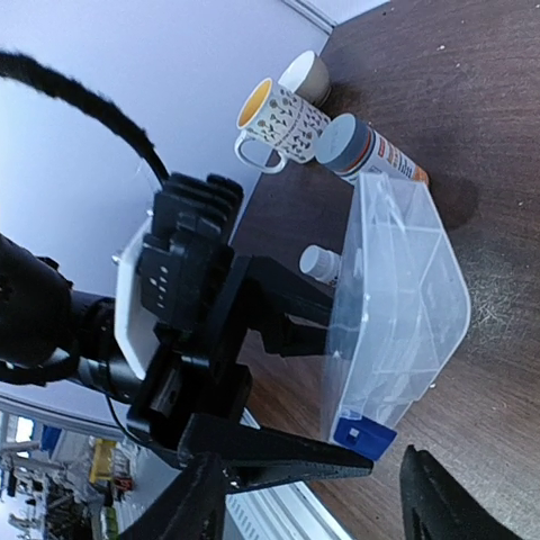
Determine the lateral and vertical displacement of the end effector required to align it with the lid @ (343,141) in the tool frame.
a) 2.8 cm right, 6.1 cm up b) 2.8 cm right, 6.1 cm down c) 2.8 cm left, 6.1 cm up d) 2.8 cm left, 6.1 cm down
a
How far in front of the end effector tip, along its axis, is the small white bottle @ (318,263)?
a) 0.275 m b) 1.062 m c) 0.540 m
a
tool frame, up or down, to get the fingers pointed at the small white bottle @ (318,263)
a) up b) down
b
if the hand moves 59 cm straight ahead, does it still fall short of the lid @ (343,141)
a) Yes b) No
b
